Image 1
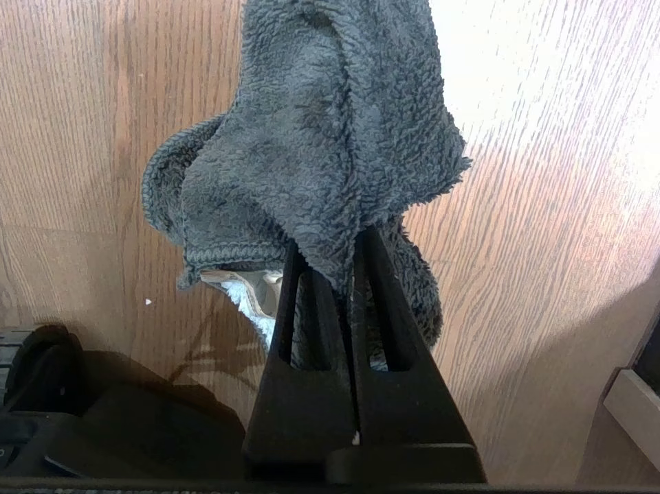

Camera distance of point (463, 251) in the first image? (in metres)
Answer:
0.486 metres
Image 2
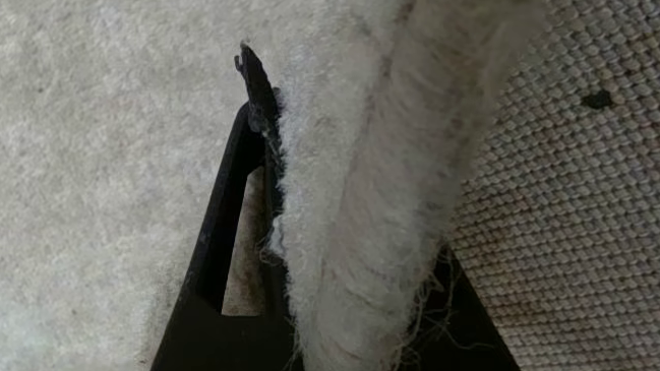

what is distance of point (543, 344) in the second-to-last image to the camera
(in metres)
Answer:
0.539 metres
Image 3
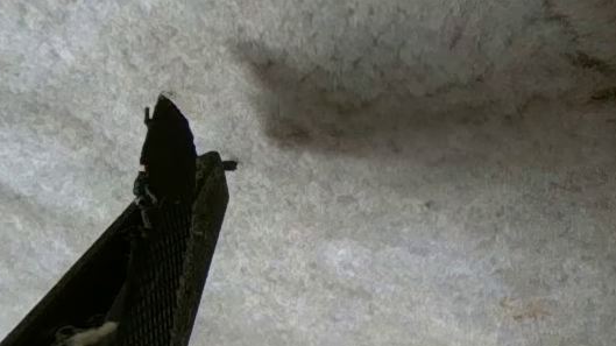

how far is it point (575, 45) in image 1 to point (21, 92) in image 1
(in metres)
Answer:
0.518 metres
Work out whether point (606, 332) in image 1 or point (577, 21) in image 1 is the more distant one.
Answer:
point (606, 332) in image 1
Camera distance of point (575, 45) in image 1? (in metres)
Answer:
0.409 metres
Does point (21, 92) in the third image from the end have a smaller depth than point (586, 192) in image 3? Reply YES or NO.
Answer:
NO
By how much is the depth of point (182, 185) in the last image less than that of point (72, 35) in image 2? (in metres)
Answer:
0.021 metres
